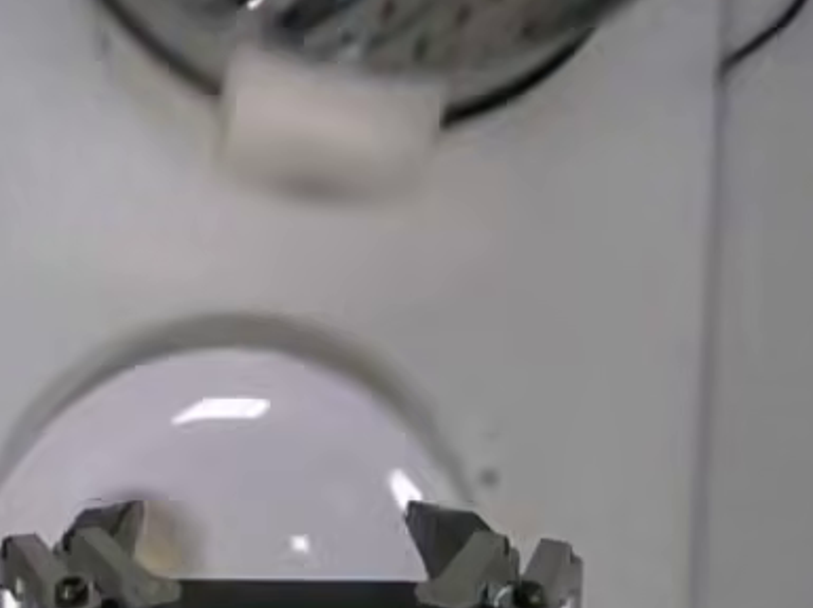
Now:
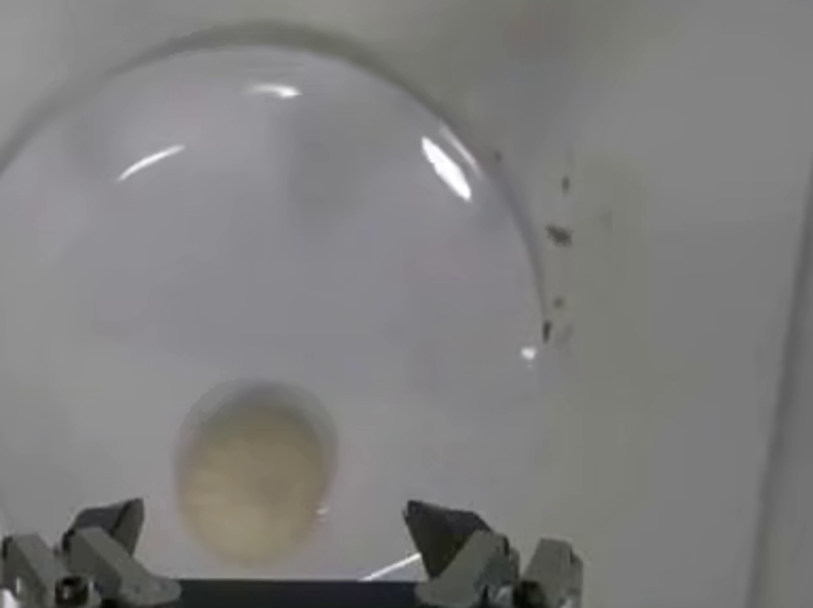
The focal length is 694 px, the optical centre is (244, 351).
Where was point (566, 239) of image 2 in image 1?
[493, 480]
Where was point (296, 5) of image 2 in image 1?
[258, 300]
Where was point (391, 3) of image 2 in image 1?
[336, 294]
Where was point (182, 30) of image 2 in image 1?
[164, 326]
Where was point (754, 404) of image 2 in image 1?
out of view
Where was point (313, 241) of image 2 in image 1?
[279, 495]
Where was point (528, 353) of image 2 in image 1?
hidden
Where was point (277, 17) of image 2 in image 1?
[242, 311]
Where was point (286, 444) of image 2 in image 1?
out of view
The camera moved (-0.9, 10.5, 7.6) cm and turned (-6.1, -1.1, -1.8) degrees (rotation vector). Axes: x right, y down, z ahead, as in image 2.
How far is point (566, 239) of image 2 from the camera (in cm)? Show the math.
Same point in image 1: (493, 480)
Lens distortion: small
Without the rotation = (493, 480) rotated by (6.1, 1.1, 1.8) degrees = (501, 413)
Shift in y = 413 - 239 = 174 px
Pixels from centre = 413 - 351 = 62 px
Depth = (focal length * move down - pixels from centre * move ahead) / shift = (694 * 10.5 - 62 * 7.6) / 174 = (7287 - 471.2) / 174 = 6815.8 / 174 = 39.2 cm
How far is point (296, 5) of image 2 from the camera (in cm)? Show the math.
Same point in image 1: (258, 300)
Lens distortion: small
Without the rotation = (258, 300) rotated by (6.1, 1.1, 1.8) degrees = (274, 225)
Shift in y = 225 - 5 = 220 px
Pixels from centre = 225 - 351 = -126 px
Depth = (focal length * move down - pixels from centre * move ahead) / shift = (694 * 10.5 - (-126) * 7.6) / 220 = (7287 - (-957.6)) / 220 = 8244.6 / 220 = 37.5 cm
